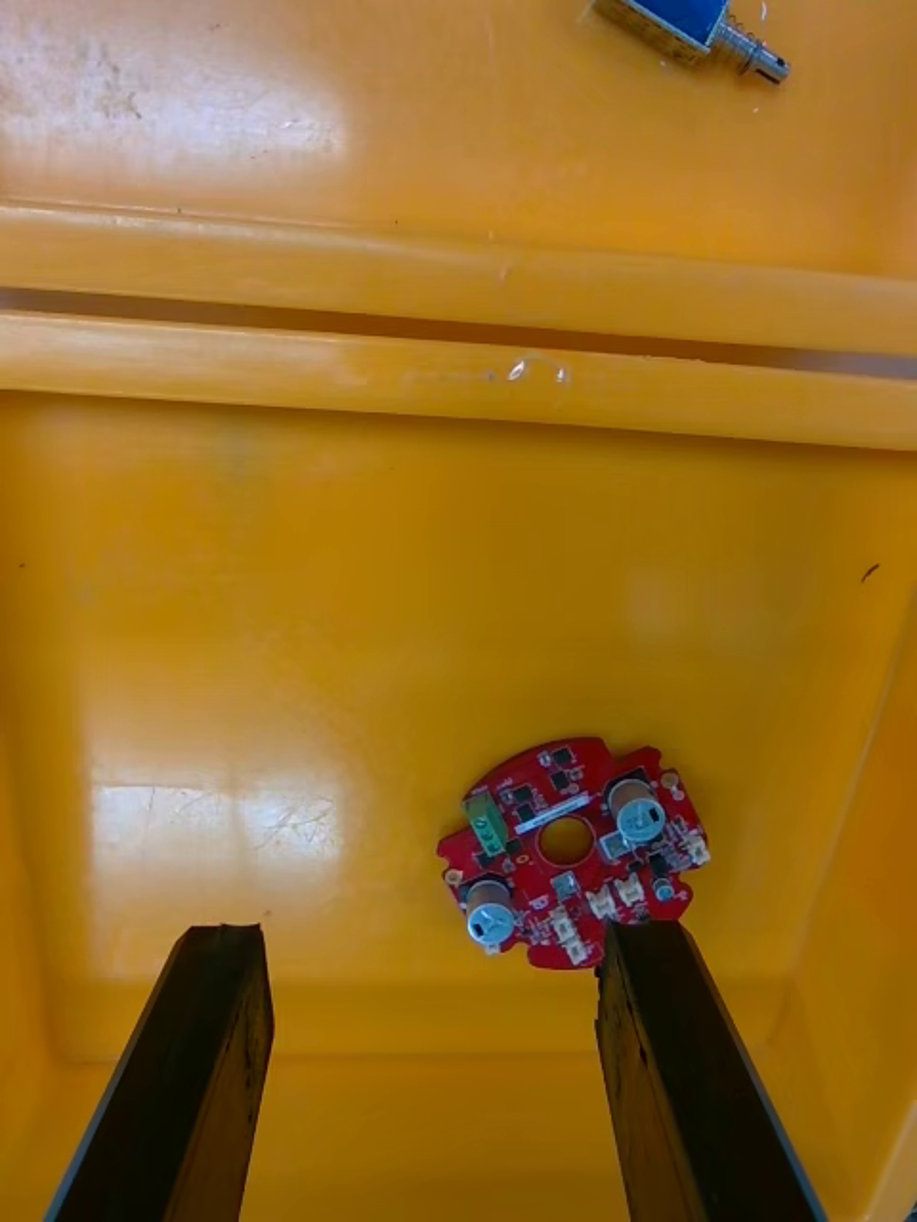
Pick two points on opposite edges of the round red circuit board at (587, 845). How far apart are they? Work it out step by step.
Physical size ≈ 8.8 cm
Opposite edges: (460, 906), (686, 798)
Size in pixels = √((686 − 460)² + (906 − 798)²) = 250 px
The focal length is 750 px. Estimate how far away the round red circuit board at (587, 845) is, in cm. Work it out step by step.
Distance = focal length × physical size / size in pixels = 750 × 8.8 / 250 = 26.4 cm
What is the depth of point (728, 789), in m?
0.27
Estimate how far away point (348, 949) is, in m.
0.29
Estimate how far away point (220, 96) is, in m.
0.18
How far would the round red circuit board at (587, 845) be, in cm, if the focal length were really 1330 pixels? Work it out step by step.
Distance = focal length × physical size / size in pixels = 1330 × 8.8 / 250 = 46.8 cm
